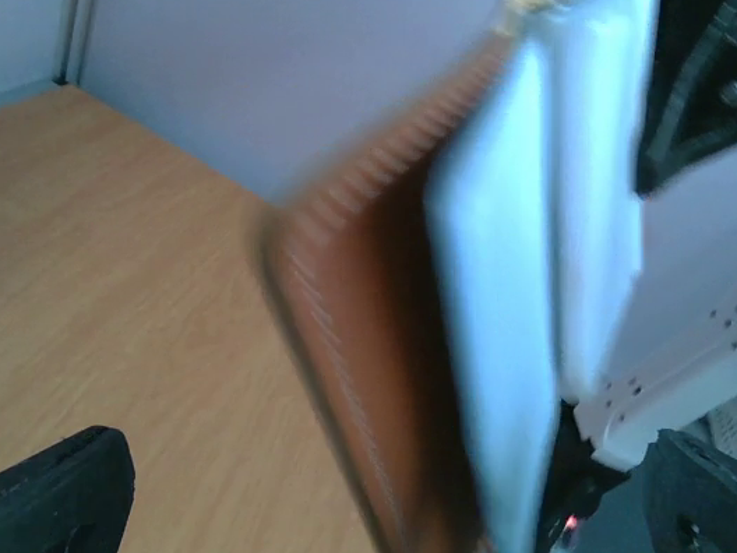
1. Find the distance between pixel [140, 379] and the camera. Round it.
50 centimetres
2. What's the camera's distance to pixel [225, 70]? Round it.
72 centimetres
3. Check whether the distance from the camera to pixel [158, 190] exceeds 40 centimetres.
yes
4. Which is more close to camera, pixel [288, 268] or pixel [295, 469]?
pixel [288, 268]
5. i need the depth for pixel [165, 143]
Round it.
76 centimetres
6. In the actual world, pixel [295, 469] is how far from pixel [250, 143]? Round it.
46 centimetres
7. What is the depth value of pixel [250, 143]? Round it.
77 centimetres
